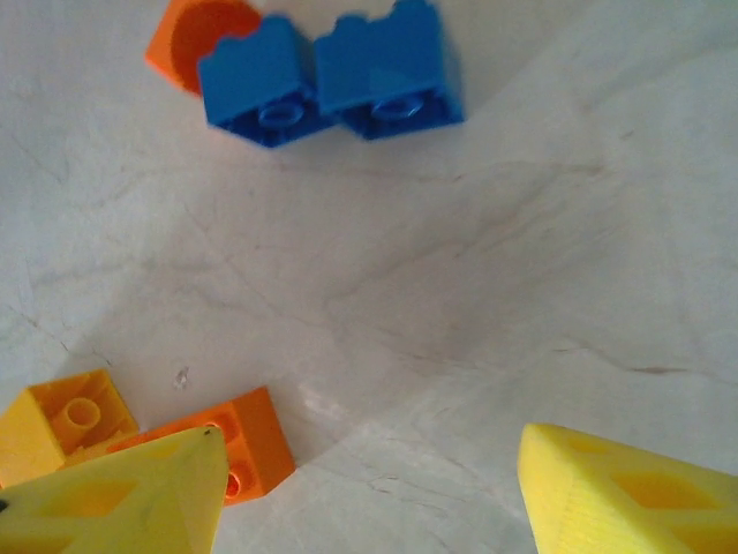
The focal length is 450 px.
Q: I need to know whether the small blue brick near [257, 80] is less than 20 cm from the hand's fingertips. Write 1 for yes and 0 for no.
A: 1
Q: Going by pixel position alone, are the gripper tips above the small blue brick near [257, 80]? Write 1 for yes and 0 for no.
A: 0
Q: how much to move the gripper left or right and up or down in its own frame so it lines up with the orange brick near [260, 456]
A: left 3.5 cm, then down 4.2 cm
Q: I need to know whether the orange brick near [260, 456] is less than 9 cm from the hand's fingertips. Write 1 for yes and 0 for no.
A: 1
